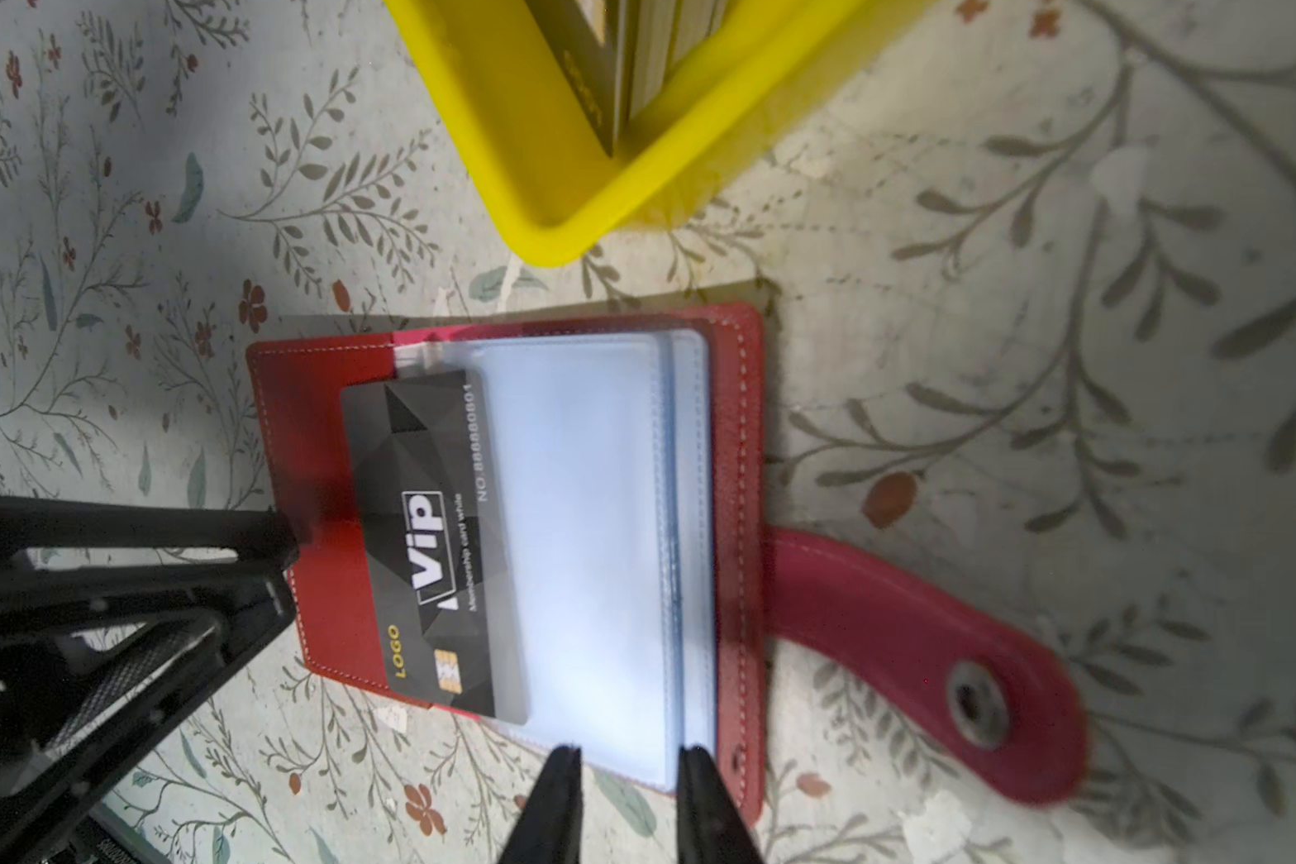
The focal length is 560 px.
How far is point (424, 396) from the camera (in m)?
0.12
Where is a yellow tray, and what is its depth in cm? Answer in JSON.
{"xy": [468, 63], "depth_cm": 8.9}
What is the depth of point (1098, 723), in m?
0.09
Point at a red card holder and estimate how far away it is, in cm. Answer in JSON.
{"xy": [302, 373], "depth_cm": 14.9}
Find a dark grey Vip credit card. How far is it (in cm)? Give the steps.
Position in the image: (412, 421)
Edges: (408, 377), (452, 707)
Size in the image = sqrt((452 - 408)**2 + (707 - 377)**2) = 333 px
Physical size ~ 7.8 cm
Depth = focal length * physical size / size in the image = 560 * 7.8 / 333 = 13.1 cm
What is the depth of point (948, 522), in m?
0.10
